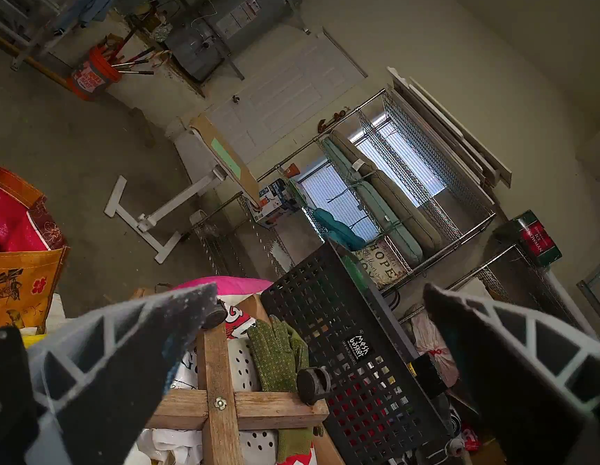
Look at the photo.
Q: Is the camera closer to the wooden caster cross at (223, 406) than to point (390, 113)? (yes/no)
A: Yes.
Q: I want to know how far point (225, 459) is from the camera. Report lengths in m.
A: About 0.387 meters.
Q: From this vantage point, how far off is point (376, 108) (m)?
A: It's about 2.654 meters away.
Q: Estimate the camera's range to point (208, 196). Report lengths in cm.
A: Looks like 314.4 centimeters.
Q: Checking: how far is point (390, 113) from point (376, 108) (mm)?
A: ~137 millimeters
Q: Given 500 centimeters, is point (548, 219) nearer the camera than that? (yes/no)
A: Yes.
